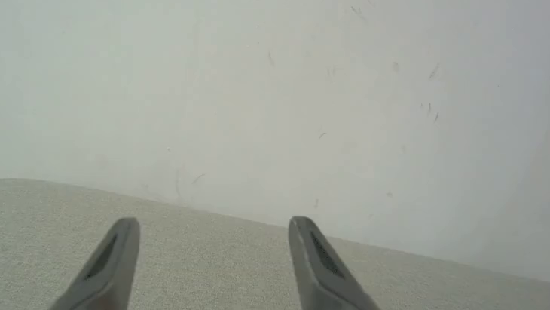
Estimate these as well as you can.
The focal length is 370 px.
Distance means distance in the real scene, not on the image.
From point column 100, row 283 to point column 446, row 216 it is seventy-four centimetres.
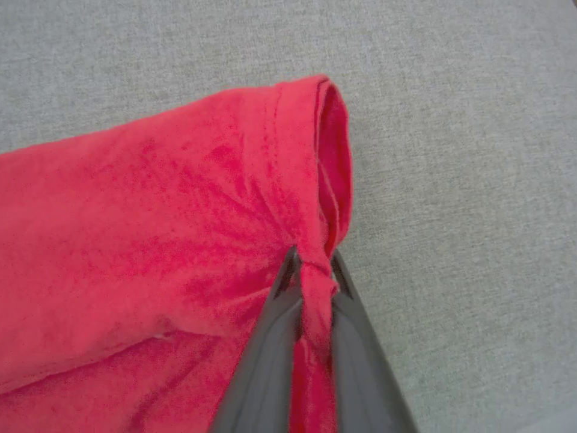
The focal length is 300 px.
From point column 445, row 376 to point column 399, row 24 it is eighteen centimetres.
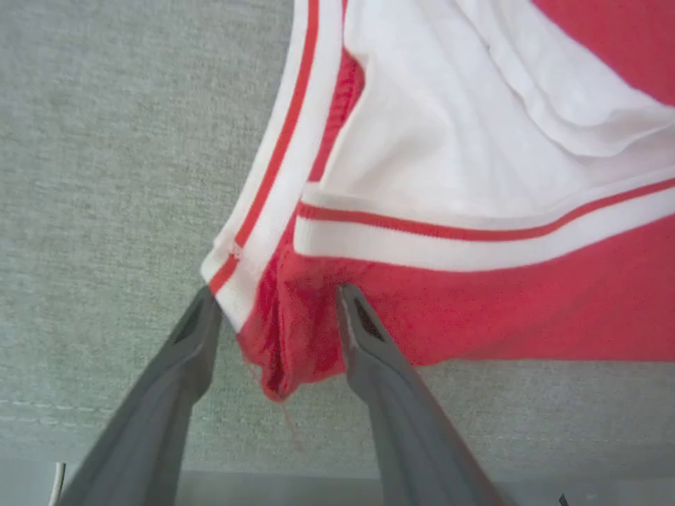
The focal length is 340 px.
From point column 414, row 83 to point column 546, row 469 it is fifteen centimetres.
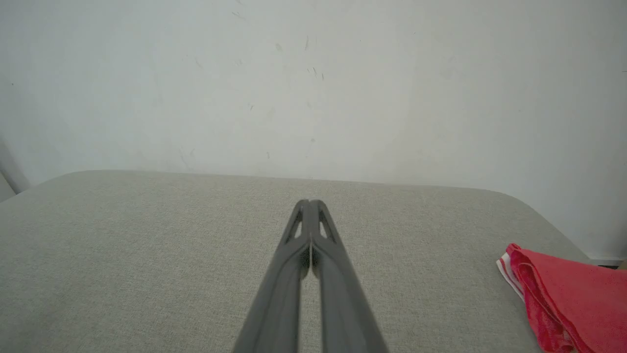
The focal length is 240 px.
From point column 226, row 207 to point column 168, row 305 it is nineteen centimetres.
